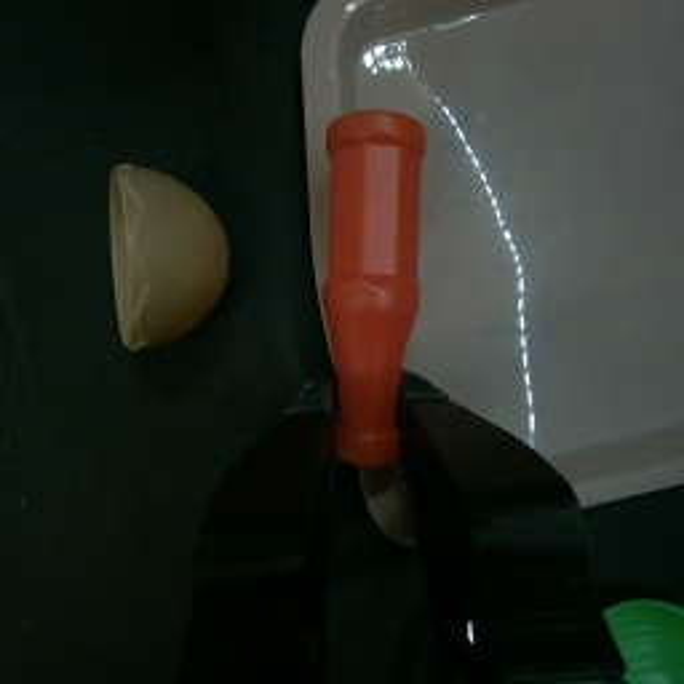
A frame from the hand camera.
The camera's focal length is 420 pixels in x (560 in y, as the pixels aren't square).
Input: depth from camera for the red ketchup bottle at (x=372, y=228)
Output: Looks like 4.7 inches.
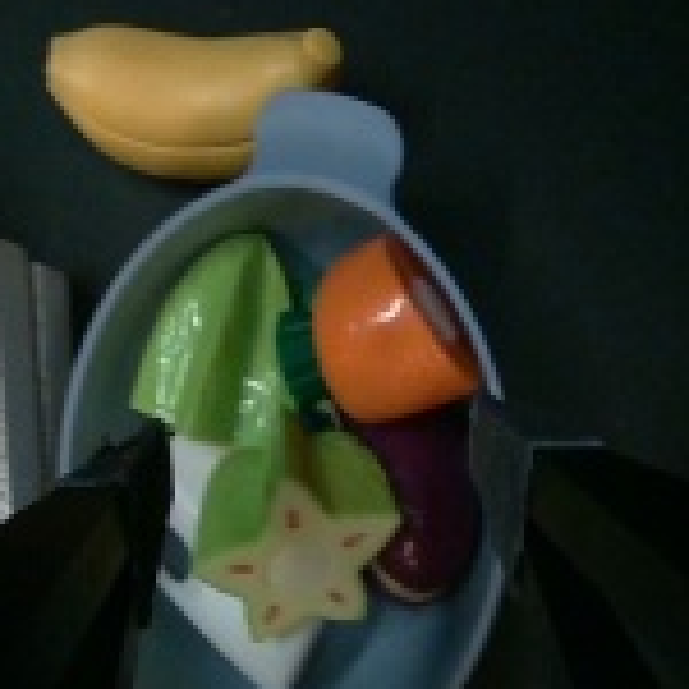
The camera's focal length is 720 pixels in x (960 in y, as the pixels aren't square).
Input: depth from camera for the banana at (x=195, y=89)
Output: Looks like 8.2 inches.
